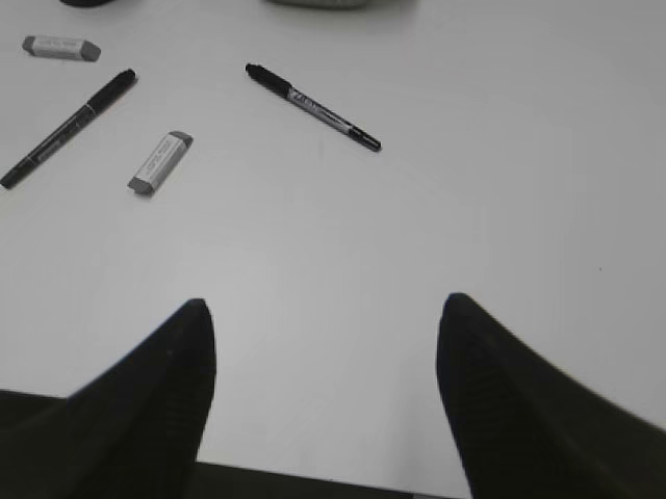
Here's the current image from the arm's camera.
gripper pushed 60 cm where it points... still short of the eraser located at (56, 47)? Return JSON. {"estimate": false}
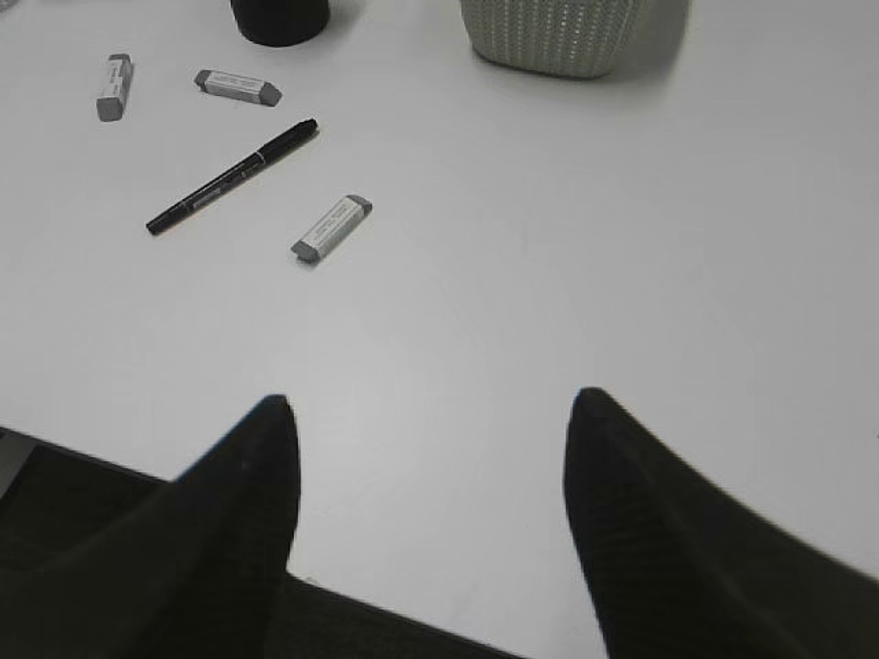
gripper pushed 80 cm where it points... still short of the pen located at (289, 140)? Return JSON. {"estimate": false}
